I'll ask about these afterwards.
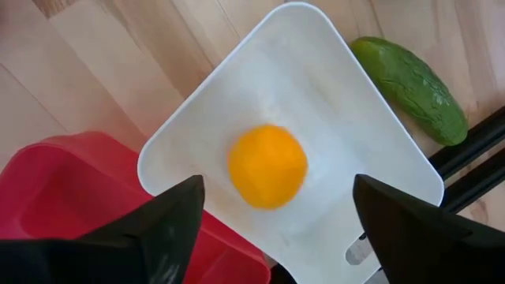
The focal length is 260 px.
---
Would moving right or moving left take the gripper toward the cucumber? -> right
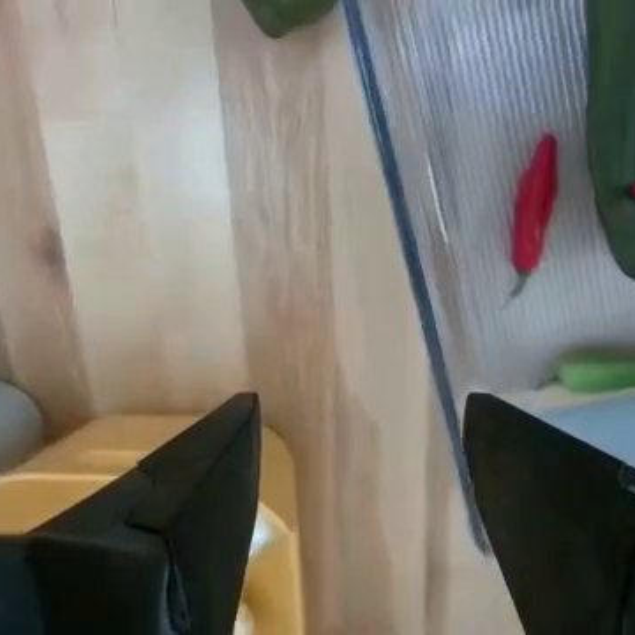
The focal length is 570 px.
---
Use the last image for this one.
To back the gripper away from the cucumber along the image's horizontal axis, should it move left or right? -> left
